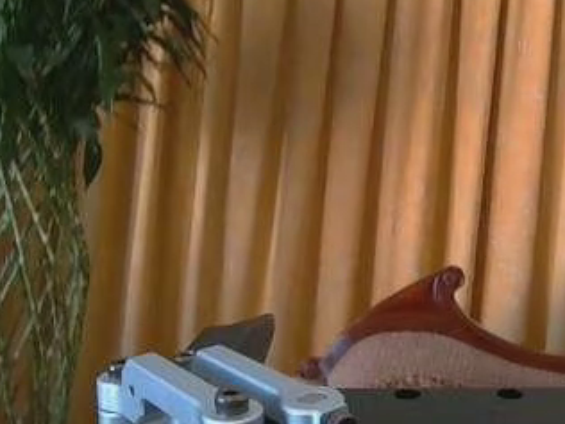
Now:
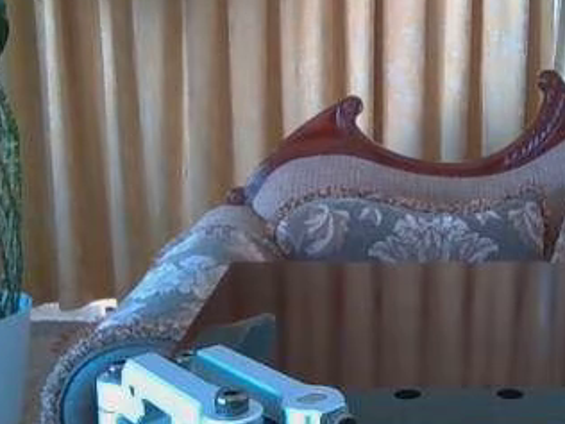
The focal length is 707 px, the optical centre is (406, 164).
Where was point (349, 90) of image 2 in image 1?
[450, 259]
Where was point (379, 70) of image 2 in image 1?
[485, 238]
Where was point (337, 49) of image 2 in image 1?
[439, 208]
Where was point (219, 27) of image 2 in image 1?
[317, 175]
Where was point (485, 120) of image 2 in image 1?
out of view
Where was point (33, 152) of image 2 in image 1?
[109, 288]
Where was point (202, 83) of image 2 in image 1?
[293, 231]
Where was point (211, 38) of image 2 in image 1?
[308, 185]
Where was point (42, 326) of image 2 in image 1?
out of view
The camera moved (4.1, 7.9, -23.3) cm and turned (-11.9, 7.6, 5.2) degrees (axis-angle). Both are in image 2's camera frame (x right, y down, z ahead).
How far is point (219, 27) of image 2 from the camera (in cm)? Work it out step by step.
Same point in image 1: (317, 175)
Lens distortion: small
Without the rotation = (317, 175) rotated by (11.9, -7.6, -5.2) degrees = (211, 38)
Shift in y = 38 - 27 = 11 px
Pixels from centre = 38 - 164 = -126 px
Depth = (focal length × move down - pixels from centre × move ahead) / shift = (707 × 7.9 - (-126) × (-23.3)) / 11 = (5585.3 - 2935.8) / 11 = 2649.5 / 11 = 240.9 cm
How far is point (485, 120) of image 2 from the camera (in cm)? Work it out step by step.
Same point in image 1: out of view, so can't triangulate
Estimated depth ≈ 253.9 cm
